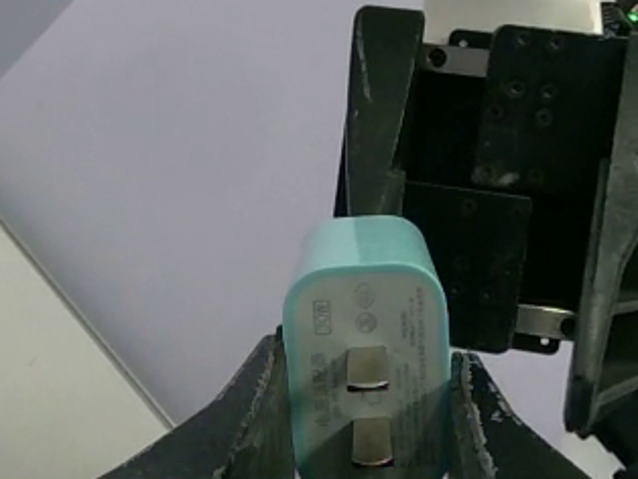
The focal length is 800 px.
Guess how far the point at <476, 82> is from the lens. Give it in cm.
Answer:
24.8 centimetres
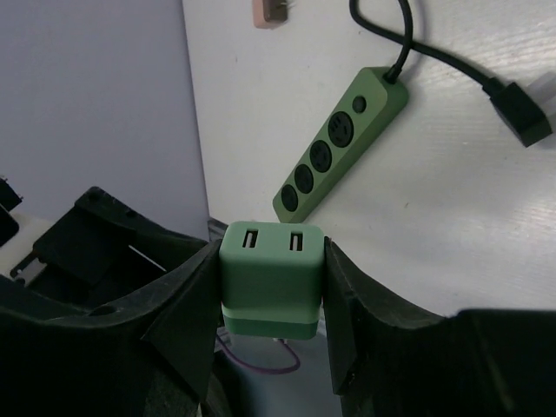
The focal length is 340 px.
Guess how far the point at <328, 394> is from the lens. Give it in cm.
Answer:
51.2 centimetres
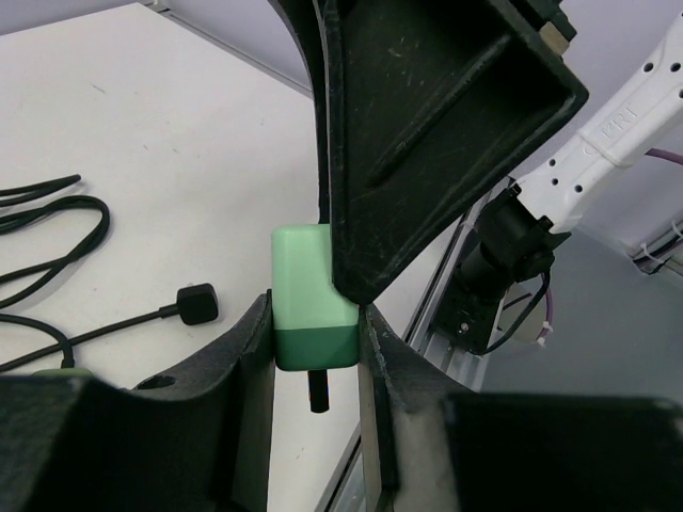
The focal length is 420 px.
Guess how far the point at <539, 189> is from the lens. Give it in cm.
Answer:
39.9 centimetres
